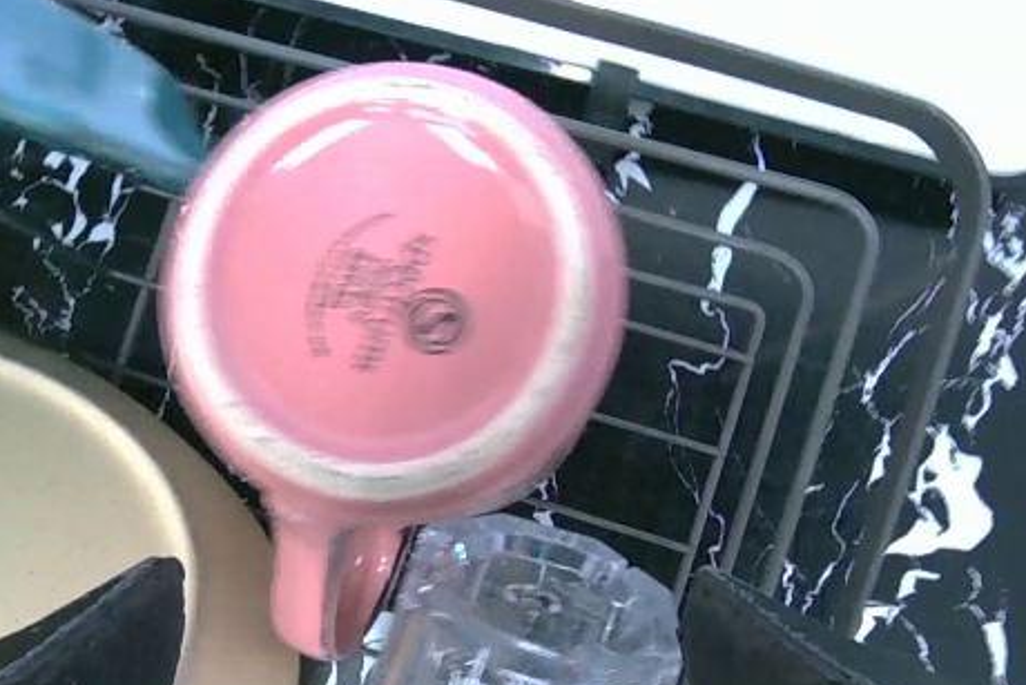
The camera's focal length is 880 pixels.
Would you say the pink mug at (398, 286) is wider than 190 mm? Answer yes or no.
No
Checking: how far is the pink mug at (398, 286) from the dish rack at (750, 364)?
Looks like 146 mm.
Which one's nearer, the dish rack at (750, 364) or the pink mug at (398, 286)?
The pink mug is closer to the camera.
